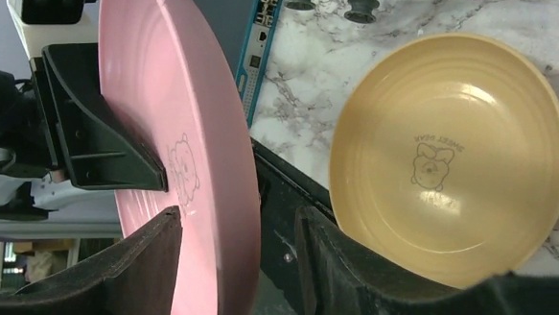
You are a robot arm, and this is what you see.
Input: Measured horizontally, which side edge of the photo is a shorter distance from the pink dotted plate at (168, 84): left or right?
(A) left
(B) right
Output: (A) left
Input: Would shoving the yellow plate at (445, 169) leftward bring it closer to the middle of the picture?
(A) yes
(B) no
Output: (A) yes
Input: Which way, left or right, is the correct direction to pan the camera to centre the yellow plate at (445, 169)?
(A) left
(B) right
Output: (B) right
